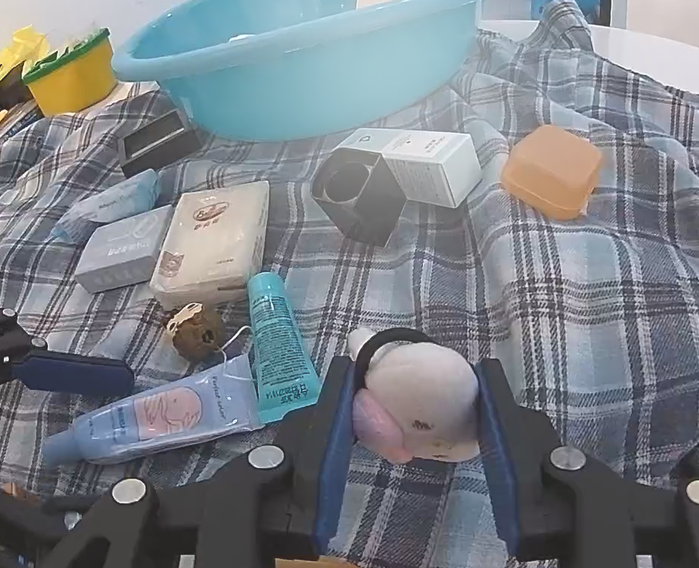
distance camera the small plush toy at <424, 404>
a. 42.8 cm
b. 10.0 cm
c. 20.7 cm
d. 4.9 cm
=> b. 10.0 cm
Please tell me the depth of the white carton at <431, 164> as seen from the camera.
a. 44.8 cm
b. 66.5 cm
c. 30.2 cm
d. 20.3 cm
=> d. 20.3 cm
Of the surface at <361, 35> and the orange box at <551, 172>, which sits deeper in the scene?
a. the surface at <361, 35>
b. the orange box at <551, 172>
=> a. the surface at <361, 35>
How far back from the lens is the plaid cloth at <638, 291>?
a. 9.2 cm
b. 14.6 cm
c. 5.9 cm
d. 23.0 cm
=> b. 14.6 cm
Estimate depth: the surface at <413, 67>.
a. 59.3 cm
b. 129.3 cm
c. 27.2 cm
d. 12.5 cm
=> c. 27.2 cm
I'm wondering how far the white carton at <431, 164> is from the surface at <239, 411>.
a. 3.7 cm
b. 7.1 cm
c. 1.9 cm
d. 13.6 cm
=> d. 13.6 cm
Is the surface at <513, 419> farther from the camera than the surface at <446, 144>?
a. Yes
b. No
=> b. No
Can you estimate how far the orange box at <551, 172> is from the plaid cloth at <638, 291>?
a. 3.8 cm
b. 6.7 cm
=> b. 6.7 cm
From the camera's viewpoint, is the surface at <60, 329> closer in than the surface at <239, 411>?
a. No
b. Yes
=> a. No
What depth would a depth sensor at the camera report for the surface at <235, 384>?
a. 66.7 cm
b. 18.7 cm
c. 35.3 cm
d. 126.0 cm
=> b. 18.7 cm
